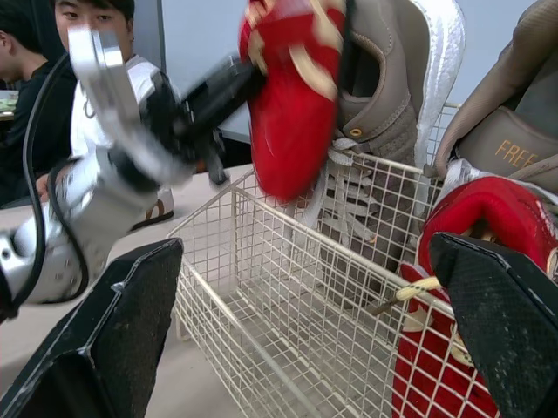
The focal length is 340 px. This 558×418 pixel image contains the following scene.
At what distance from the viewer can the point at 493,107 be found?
0.190 meters

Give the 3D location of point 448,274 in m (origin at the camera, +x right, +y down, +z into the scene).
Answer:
(0.047, 0.017, 0.093)

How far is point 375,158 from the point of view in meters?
0.260

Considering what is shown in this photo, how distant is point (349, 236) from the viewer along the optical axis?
0.284 m

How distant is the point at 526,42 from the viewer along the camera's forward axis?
6.33 inches

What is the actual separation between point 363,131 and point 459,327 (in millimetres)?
193

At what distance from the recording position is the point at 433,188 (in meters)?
0.225

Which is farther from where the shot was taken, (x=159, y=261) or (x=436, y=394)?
(x=436, y=394)

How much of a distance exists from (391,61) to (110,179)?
0.694 ft

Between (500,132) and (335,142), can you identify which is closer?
(500,132)

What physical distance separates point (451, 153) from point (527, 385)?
0.163m

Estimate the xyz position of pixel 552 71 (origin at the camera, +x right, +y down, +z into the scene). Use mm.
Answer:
(145, -74, 176)

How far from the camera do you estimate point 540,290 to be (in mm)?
65

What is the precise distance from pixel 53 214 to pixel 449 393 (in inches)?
10.09

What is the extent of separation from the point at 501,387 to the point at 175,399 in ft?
0.832

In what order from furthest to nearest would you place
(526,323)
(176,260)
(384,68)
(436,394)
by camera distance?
(384,68), (436,394), (176,260), (526,323)

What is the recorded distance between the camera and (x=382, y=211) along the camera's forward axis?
26.7 centimetres

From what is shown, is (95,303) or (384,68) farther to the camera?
(384,68)

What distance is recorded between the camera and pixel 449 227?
0.480 feet

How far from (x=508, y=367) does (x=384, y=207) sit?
0.202 metres

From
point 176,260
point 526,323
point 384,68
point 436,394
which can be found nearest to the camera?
point 526,323

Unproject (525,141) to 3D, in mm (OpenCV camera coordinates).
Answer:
(137, -39, 184)

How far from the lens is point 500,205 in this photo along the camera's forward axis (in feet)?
0.434
